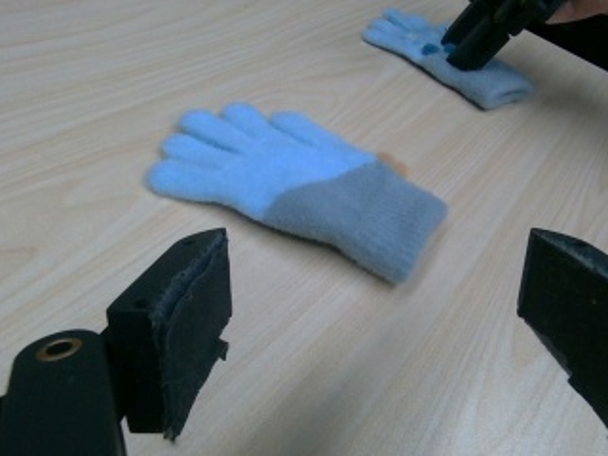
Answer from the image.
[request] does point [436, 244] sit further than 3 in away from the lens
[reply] yes
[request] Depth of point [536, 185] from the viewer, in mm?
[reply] 234 mm
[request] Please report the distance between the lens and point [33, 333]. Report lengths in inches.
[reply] 5.5 in
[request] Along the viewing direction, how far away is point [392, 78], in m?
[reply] 0.285 m
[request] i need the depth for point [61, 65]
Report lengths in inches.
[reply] 9.1 in
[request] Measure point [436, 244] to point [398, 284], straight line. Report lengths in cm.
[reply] 3.3 cm
